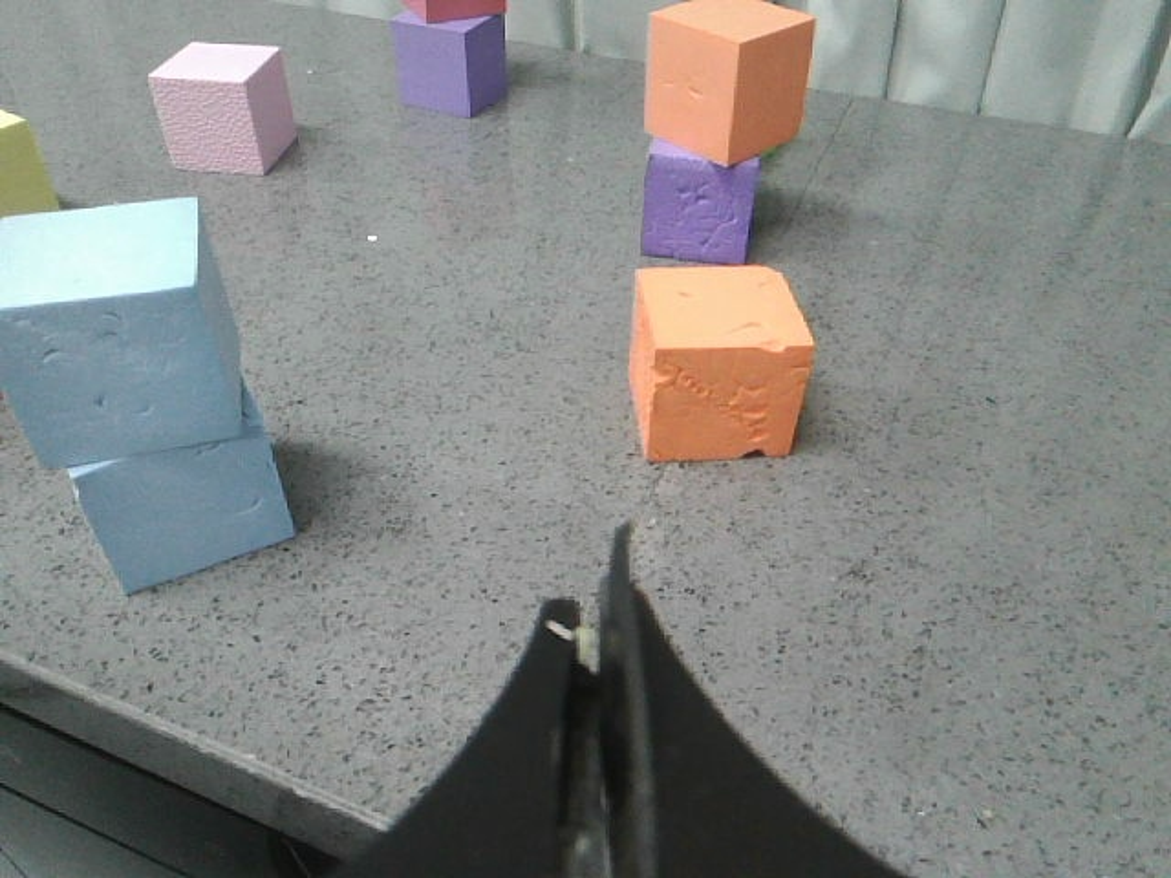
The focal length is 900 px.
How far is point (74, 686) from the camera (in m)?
0.30
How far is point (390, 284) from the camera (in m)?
0.48
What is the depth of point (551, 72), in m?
0.73
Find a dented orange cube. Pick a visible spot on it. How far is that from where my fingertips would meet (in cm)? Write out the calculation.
Where the fingertips would meet: at (603, 665), depth: about 11.7 cm
Dented orange cube: at (721, 339), depth: about 34.7 cm
Forward = object depth - fingertip depth = 34.7 - 11.7 = 23.0 cm
Right of the fingertips: about 5.2 cm
Down from the fingertips: about -6.2 cm
Total distance = sqrt(forward^2 + right^2 + down^2) = sqrt(23.0^2 + 5.2^2 + (-6.2)^2) = 24.4 cm
